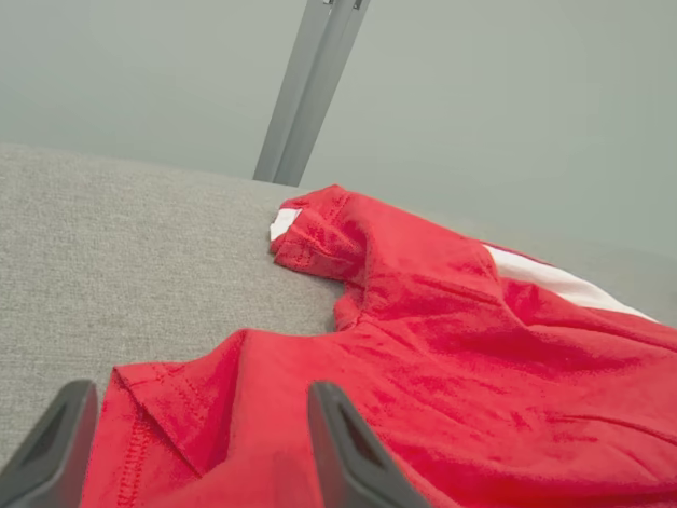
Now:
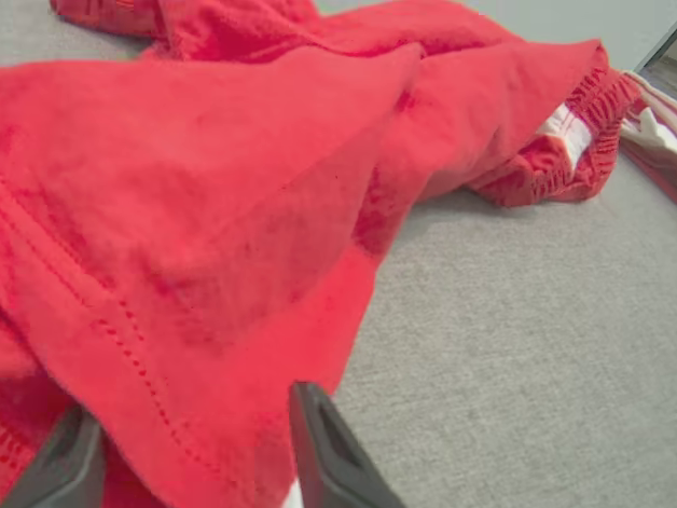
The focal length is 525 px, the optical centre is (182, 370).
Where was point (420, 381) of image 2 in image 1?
out of view
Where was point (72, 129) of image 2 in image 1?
hidden
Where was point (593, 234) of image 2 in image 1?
out of view
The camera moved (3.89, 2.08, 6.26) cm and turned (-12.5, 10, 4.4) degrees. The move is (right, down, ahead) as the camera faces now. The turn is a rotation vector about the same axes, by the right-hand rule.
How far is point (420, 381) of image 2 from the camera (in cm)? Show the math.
Match in image 1: out of view, so can't triangulate
Depth ≈ 15.1 cm
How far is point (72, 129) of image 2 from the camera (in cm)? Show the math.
Match in image 1: hidden, so can't triangulate
Depth ≈ 11.6 cm
